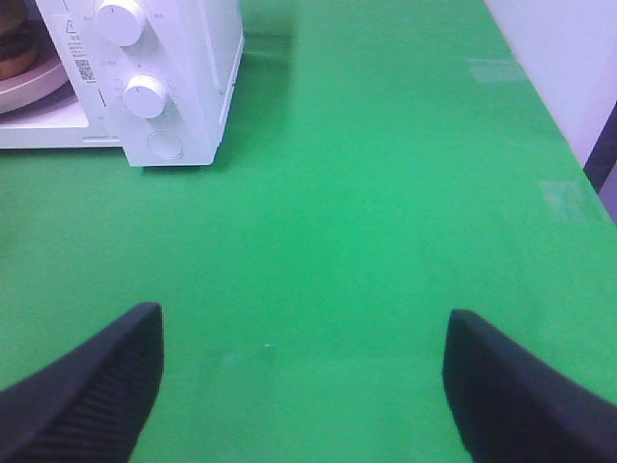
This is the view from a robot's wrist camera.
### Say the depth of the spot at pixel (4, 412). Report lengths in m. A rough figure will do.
About 0.07 m from the camera.

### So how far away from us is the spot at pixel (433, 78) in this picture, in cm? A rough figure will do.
It's roughly 65 cm from the lens.

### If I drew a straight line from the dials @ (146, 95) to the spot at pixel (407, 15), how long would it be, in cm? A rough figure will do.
Approximately 49 cm.

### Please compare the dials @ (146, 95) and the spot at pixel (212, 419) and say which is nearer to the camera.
It's the spot at pixel (212, 419).

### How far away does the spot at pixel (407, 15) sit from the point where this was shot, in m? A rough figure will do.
Somewhere near 0.77 m.

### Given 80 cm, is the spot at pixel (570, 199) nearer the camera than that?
Yes.

